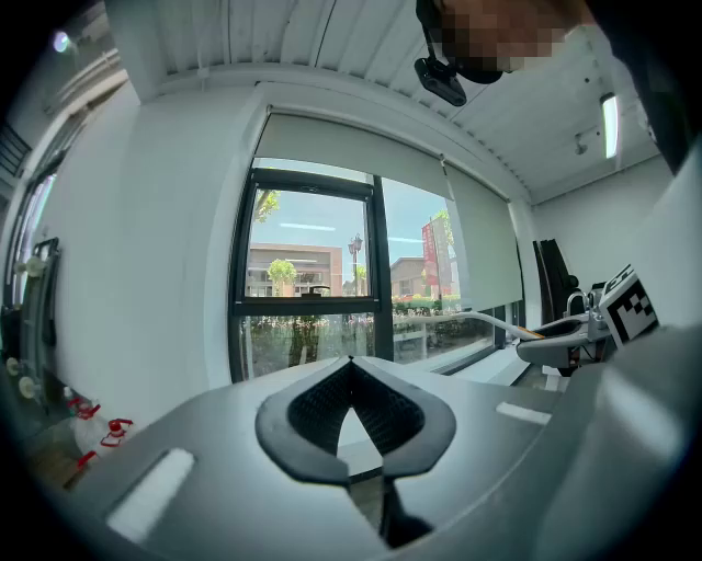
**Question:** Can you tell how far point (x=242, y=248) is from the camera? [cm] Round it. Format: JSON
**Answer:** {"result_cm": 83}

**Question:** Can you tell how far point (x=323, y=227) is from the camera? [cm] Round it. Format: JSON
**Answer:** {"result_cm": 106}

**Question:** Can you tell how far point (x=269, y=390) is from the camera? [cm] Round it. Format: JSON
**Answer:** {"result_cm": 6}

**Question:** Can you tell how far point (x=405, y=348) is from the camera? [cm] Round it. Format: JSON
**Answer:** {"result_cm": 118}

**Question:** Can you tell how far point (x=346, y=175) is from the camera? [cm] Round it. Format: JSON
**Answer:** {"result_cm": 112}

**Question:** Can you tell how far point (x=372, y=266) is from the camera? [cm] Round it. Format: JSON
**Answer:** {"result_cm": 109}

